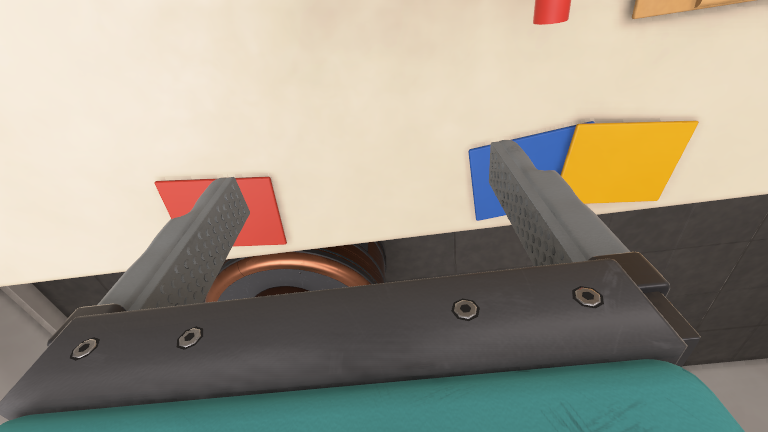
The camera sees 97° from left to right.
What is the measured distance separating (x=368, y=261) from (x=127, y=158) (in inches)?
31.74

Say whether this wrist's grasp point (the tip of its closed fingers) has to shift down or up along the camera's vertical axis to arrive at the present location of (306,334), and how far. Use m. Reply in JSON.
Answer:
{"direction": "down", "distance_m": 0.037}

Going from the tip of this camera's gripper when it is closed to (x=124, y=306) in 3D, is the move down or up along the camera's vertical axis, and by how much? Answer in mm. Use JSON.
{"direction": "down", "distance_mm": 40}

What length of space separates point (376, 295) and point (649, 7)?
1.245 ft

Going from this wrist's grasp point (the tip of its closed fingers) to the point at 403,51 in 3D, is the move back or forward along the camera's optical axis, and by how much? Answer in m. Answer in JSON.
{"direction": "forward", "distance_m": 0.169}

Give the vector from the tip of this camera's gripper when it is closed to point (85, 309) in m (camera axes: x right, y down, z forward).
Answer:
(-0.067, 0.040, -0.065)

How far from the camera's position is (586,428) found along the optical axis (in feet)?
0.137

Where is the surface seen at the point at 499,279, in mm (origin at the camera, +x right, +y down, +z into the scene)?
(22, 12, 64)

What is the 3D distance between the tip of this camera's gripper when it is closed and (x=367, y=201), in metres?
0.264

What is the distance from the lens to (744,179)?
408 millimetres

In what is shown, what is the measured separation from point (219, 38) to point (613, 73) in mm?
379

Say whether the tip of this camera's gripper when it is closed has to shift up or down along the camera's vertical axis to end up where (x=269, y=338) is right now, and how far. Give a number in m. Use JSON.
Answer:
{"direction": "down", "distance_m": 0.038}

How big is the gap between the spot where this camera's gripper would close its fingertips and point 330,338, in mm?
100

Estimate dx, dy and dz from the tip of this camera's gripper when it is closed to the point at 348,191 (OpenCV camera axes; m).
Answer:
(-0.033, -0.013, 0.255)

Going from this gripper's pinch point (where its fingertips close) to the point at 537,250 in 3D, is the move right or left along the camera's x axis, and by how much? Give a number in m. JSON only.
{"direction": "right", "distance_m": 0.056}

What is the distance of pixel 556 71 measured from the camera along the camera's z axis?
334 mm

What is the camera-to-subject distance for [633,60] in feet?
1.081

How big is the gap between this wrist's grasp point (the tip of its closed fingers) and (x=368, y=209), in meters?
0.271

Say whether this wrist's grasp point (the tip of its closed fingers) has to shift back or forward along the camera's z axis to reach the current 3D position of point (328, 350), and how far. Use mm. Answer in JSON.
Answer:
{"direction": "back", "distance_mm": 95}

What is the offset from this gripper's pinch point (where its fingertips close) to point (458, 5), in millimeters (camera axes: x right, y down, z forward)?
(75, -170, 149)
